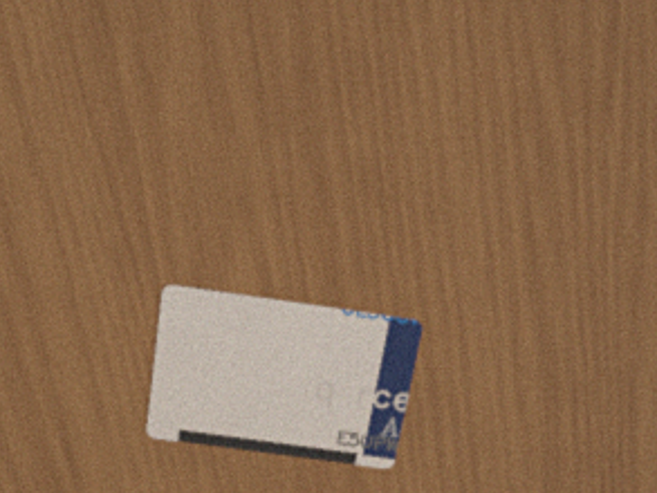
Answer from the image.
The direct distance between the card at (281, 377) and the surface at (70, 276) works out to 7.6 cm.
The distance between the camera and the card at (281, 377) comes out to 22.2 cm.
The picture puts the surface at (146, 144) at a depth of 20.8 cm.
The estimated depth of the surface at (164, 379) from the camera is 21.9 cm.
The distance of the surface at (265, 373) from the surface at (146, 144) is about 8.2 cm.
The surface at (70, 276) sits 21.2 cm from the camera.
